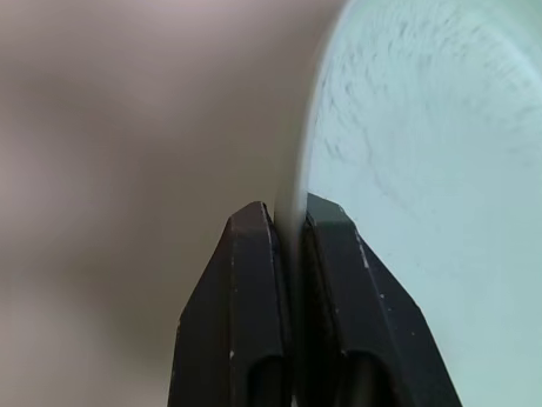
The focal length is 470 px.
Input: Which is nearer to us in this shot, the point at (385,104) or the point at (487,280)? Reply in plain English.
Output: I'd say the point at (385,104).
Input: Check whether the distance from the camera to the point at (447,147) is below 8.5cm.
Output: No.
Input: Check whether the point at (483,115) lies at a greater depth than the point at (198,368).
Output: Yes.
